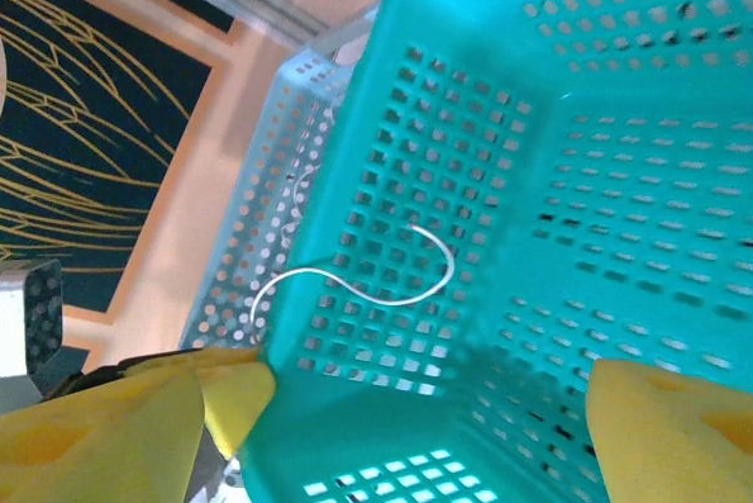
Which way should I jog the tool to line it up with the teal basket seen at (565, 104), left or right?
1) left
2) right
2)
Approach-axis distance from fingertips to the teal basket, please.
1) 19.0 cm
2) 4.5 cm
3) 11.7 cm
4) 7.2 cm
1)
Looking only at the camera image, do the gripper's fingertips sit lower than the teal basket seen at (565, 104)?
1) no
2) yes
2)
